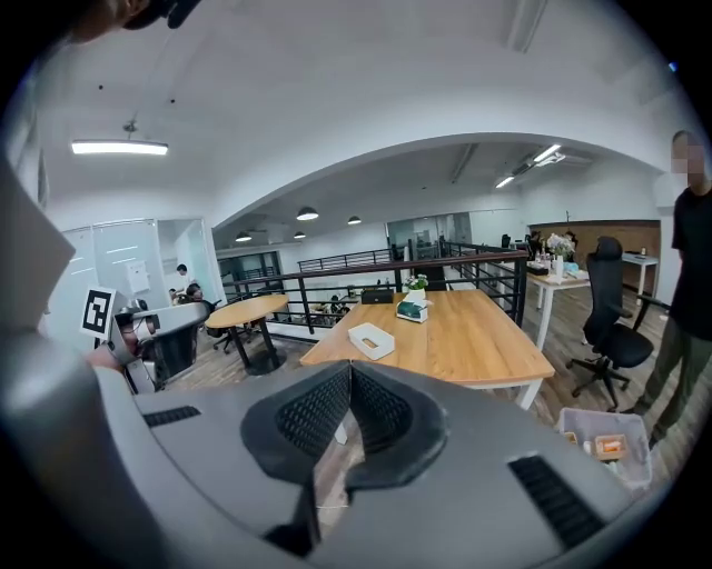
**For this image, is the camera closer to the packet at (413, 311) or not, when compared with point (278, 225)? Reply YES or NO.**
YES

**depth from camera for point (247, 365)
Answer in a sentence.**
The depth is 1.80 m.

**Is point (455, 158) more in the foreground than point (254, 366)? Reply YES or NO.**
NO

